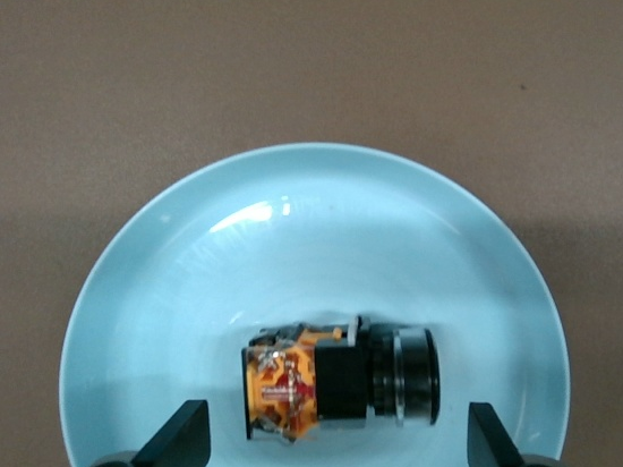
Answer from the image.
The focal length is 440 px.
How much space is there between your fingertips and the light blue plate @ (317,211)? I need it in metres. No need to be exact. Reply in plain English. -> The light blue plate @ (317,211) lies roughly 0.08 m from the fingertips.
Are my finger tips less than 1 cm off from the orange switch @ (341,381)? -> No.
